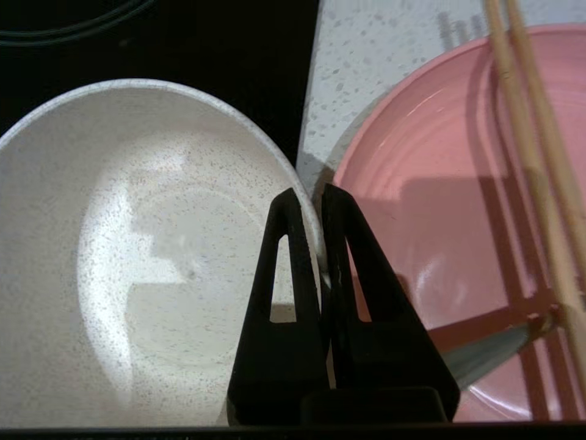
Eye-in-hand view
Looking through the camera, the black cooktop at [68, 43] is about twenty-one centimetres away.
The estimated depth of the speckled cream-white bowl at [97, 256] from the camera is seventeen centimetres.
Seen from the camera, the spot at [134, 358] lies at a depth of seventeen centimetres.
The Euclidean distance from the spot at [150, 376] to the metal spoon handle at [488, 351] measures fourteen centimetres.
